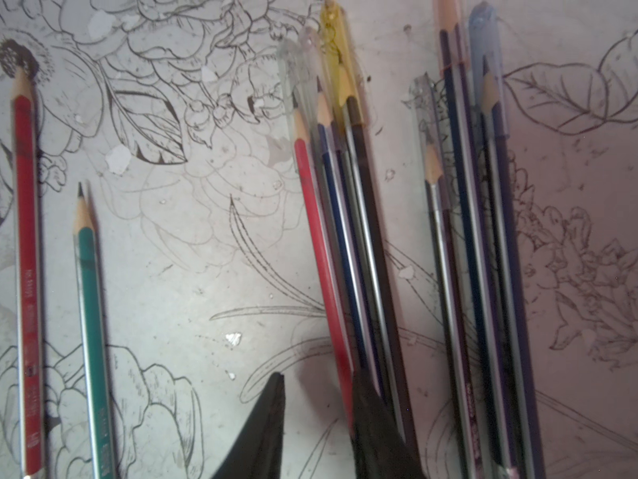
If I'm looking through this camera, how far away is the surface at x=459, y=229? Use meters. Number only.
0.106
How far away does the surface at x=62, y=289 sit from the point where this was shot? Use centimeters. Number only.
11.8
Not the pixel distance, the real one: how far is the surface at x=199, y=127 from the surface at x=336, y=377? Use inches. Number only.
4.4
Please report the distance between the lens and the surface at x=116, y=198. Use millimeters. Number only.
116
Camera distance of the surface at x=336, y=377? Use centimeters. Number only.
10.9
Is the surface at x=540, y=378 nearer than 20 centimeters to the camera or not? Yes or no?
yes
